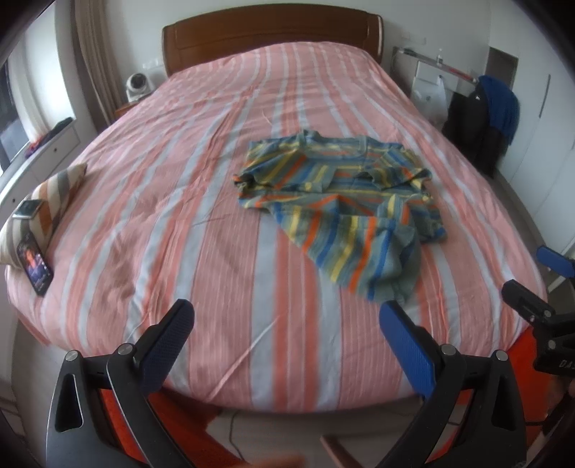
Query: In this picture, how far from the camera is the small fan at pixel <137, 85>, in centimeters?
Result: Estimated at 132cm.
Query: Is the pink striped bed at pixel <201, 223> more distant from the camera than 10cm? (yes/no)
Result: yes
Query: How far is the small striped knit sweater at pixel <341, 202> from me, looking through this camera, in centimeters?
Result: Around 32cm.
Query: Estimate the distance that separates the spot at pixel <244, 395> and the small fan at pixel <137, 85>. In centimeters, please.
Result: Close to 236cm.
